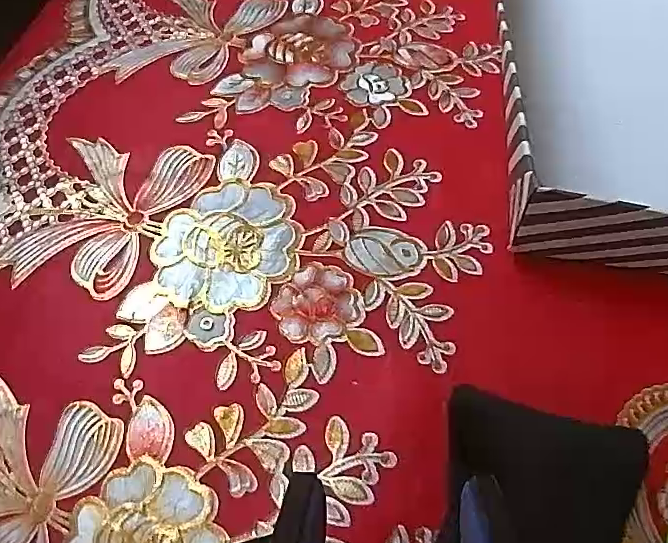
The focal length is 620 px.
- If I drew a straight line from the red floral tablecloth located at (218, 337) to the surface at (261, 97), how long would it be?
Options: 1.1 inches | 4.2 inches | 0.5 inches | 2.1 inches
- 4.2 inches
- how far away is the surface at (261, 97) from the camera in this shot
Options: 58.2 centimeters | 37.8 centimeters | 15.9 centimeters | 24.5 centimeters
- 24.5 centimeters
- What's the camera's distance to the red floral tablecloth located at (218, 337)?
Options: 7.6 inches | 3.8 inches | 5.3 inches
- 7.6 inches
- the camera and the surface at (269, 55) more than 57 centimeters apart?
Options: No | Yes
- No
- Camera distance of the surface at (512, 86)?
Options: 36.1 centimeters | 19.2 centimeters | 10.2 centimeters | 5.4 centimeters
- 19.2 centimeters
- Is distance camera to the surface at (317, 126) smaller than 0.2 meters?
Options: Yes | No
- No
